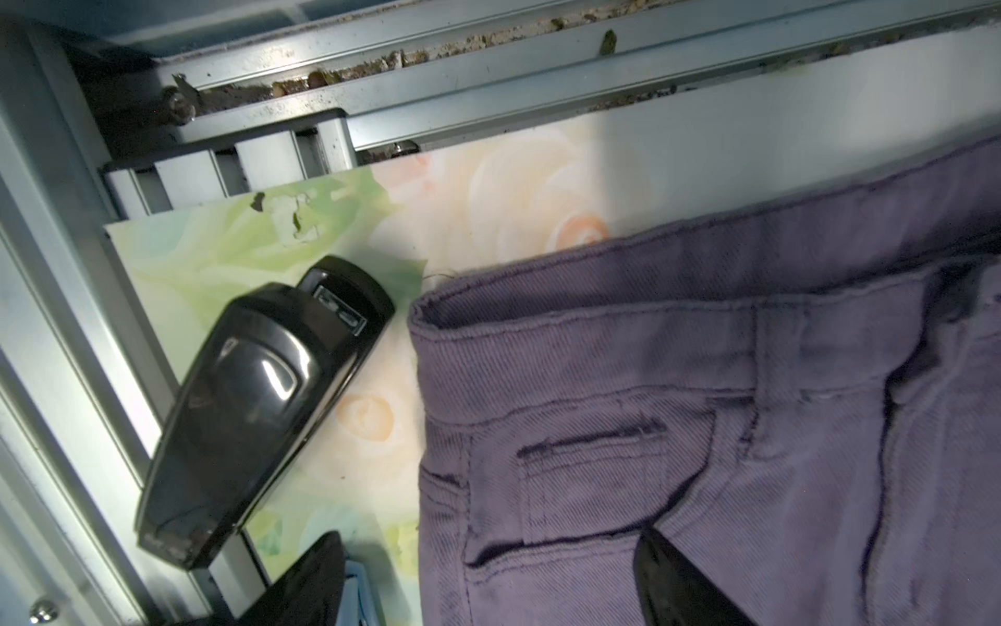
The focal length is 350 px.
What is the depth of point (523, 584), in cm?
14.8
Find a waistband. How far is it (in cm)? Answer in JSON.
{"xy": [644, 309], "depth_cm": 11.6}
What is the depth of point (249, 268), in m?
0.116
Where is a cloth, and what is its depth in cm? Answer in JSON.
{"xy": [735, 379], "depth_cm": 12.4}
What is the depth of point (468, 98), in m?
0.130
